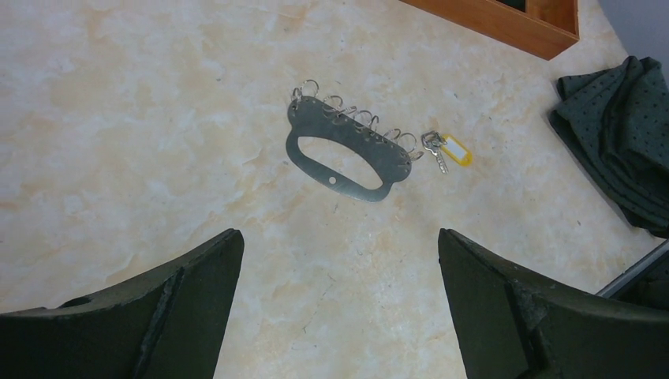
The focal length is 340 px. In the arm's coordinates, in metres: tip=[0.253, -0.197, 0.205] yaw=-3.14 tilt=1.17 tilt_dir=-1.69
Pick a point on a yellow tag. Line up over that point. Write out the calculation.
Yellow tag: at (454, 148)
Spot straight below the gripper: (282, 263)
Offset right in the picture ≈ 0.200 m
Offset up in the picture ≈ 0.143 m
Picture right, in the arm's axes = (cos(yaw), sin(yaw)) = (cos(-3.14), sin(-3.14)) = (-1.000, -0.002)
Picture up, in the arm's axes = (-sin(yaw), cos(yaw)) = (0.002, -1.000)
Move = offset right * picture right + offset up * picture up = 0.200 * (-1.000, -0.002) + 0.143 * (0.002, -1.000) = (-0.200, -0.143) m
New position = tip + move = (0.253, -0.197) + (-0.200, -0.143) = (0.053, -0.340) m
Length of the move = sqrt((-0.200)^2 + (-0.143)^2) = 0.246 m
Already lined up (within 0.02 m)? 0.246 >= 0.02, so no
